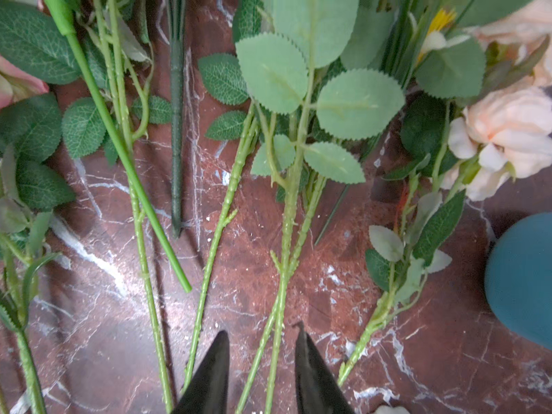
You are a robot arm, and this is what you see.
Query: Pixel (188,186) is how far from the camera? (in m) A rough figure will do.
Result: The camera is 0.17 m from pixel (188,186).
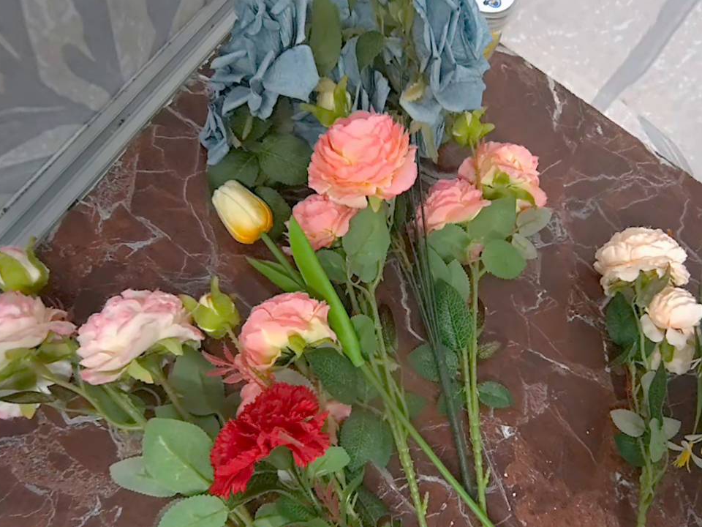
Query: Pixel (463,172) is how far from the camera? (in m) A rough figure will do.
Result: The camera is 0.44 m from pixel (463,172).
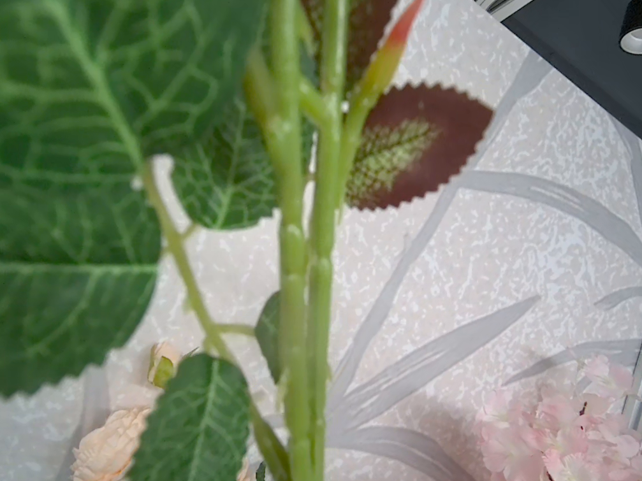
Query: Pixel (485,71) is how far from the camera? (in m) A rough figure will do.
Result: The camera is 0.47 m from pixel (485,71).
